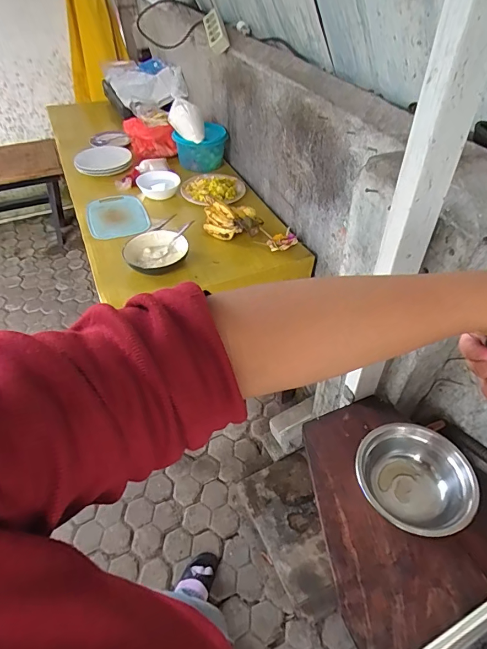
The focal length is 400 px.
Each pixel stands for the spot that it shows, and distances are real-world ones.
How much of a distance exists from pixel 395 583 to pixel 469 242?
52.5cm

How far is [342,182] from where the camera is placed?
0.951 m

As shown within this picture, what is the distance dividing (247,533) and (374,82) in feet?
4.388

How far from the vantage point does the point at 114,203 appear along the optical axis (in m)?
1.311

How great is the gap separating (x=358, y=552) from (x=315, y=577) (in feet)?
2.234

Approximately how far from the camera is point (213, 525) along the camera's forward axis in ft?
4.396

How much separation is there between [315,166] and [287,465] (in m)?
1.003

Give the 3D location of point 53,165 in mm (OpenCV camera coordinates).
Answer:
(-983, -821, 2053)

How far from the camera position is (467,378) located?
30.70 inches

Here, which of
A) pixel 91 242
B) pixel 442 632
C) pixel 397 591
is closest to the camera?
pixel 442 632

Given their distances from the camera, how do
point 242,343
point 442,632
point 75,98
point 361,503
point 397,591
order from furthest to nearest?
point 75,98 → point 361,503 → point 397,591 → point 442,632 → point 242,343

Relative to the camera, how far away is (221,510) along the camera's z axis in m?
1.371

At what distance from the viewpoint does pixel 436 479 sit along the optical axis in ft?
2.274

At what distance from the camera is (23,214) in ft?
7.808

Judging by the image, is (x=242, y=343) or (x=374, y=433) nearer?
(x=242, y=343)

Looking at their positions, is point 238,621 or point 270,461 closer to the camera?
point 238,621

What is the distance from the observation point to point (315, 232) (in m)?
1.144

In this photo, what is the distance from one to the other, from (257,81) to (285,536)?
1411mm

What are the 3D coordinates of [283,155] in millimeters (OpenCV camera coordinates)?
(120, -501, 1174)

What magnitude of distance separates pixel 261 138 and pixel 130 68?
0.949 m

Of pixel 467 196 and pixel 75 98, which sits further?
pixel 75 98

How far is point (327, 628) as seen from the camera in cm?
114.1

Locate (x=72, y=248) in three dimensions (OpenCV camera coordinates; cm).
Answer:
(-100.7, -44.8, 234.8)
